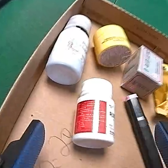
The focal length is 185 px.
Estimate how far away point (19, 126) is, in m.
0.14
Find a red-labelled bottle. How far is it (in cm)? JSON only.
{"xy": [94, 117], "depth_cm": 13.7}
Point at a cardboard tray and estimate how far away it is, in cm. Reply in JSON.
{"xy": [29, 87], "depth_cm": 15.6}
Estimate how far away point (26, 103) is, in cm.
15.5
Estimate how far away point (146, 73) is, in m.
0.19
